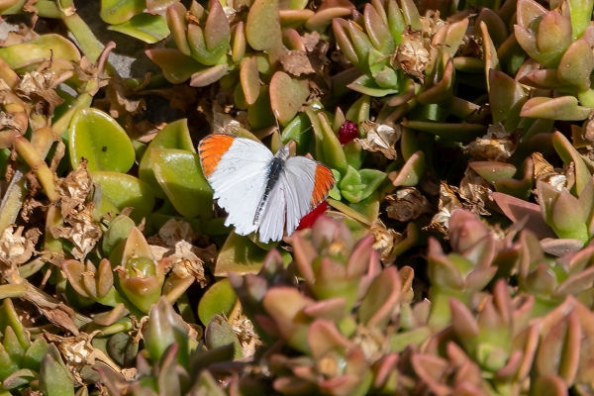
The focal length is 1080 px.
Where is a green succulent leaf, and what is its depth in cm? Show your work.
Pixel: (165, 142)
Endpoints: (145, 182), (185, 119)
Apparent span = sqrt((185 - 145)**2 + (182 - 119)**2) = 75 px
Physical span ~ 2.5 cm
Depth = focal length * physical span / apparent span = 1080 * 2.5 / 75 = 36.0 cm
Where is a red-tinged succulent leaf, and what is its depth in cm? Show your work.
Pixel: (524, 214)
Endpoints: (493, 192), (555, 237)
Apparent span = sqrt((555 - 493)**2 + (237 - 192)**2) = 77 px
Physical span ~ 2.1 cm
Depth = focal length * physical span / apparent span = 1080 * 2.1 / 77 = 29.5 cm
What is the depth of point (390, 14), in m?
0.334
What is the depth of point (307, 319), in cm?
23.0
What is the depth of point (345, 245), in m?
0.240
